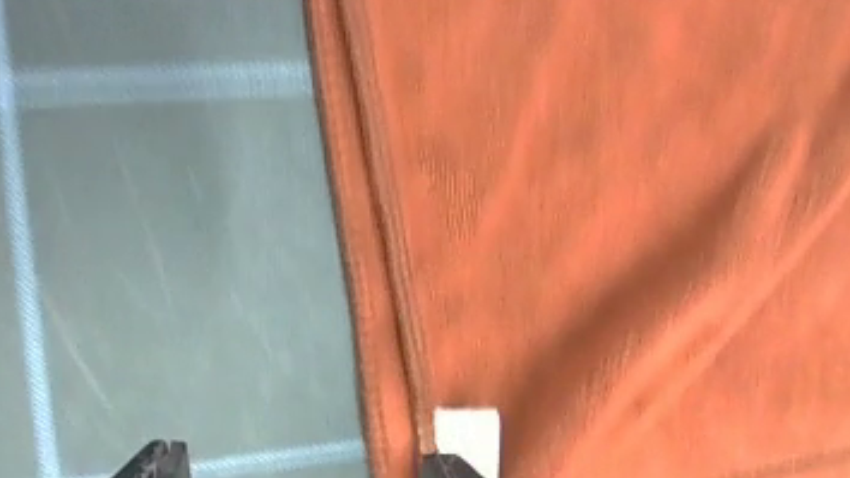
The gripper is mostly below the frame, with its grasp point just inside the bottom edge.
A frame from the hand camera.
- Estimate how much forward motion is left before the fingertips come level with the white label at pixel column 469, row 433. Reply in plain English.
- In the pointing direction, the distance still to close between the jaws and the white label at pixel column 469, row 433 is 76 mm.
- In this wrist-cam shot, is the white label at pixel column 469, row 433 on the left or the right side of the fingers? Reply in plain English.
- Relative to my fingers, the white label at pixel column 469, row 433 is on my right.
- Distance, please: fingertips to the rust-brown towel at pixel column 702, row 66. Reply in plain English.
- Right now, the rust-brown towel at pixel column 702, row 66 is 192 mm from the gripper tips.
